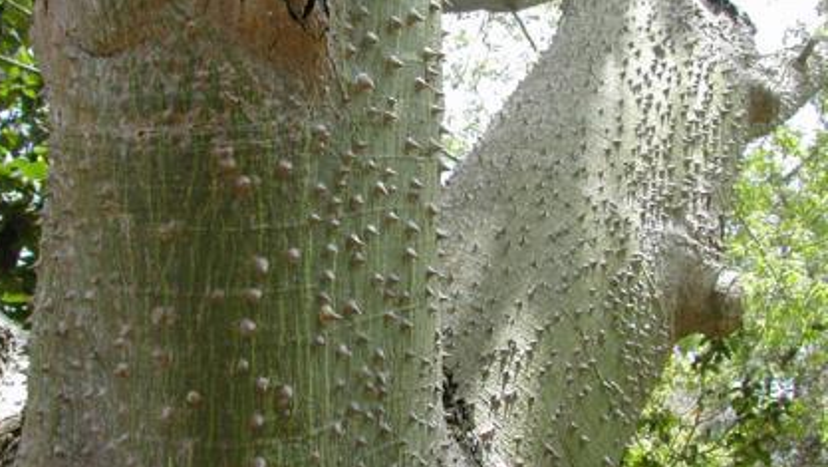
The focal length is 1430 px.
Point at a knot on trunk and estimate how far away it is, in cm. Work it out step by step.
Position in the image: (697, 289)
Edges: (668, 231), (721, 336)
Apparent size = √((721 - 668)² + (336 - 231)²) = 118 px
Real size ≈ 13.8 cm
Depth = focal length × real size / apparent size = 1430 × 13.8 / 118 = 167.2 cm
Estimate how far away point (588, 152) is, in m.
1.615
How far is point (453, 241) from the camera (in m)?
1.568
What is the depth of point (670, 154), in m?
1.671
